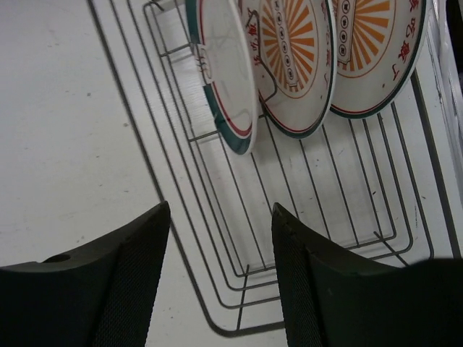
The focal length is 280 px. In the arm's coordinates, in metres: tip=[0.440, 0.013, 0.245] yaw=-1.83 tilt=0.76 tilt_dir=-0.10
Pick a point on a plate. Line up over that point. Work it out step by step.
Plate: at (236, 108)
Spot straight below the gripper: (253, 166)
Error right in the image ~ -0.012 m
Error up in the image ~ 0.067 m
Image right, in the arm's axes = (cos(yaw), sin(yaw)) = (cos(-1.83), sin(-1.83)) = (-0.256, -0.967)
Image up, in the arm's axes = (-sin(yaw), cos(yaw)) = (0.967, -0.256)
Move = error right * image right + error up * image up = -0.012 * (-0.256, -0.967) + 0.067 * (0.967, -0.256) = (0.068, -0.006) m
Target = tip + move = (0.440, 0.013) + (0.068, -0.006) = (0.508, 0.007) m
Length of the move = sqrt(0.068**2 + (-0.006)**2) = 0.068 m
Lined up before the move (within 0.02 m)? 0.068 >= 0.02, so no
